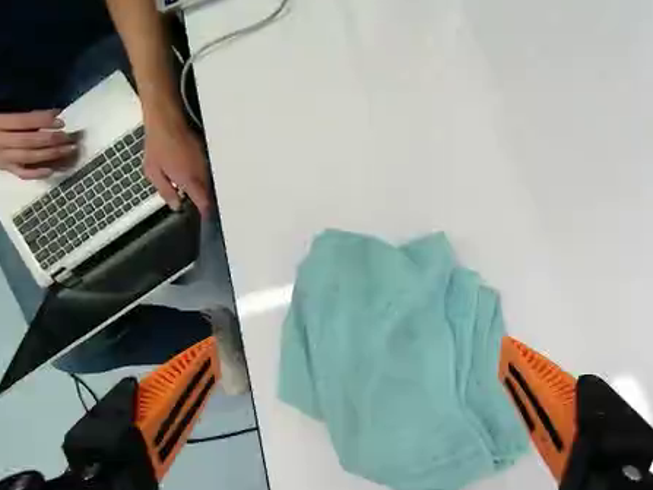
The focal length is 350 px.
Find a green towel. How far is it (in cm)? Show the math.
Location: (392, 328)
Edge pixels: (328, 429), (484, 286)
Apparent span = √((484 − 328)² + (429 − 286)²) = 212 px
Actual span ≈ 16.4 cm
Distance from the camera = focal length × actual span / apparent span = 350 × 16.4 / 212 = 27.1 cm
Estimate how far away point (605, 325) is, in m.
0.275
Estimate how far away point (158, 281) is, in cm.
41.4
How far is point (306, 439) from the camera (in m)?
0.296
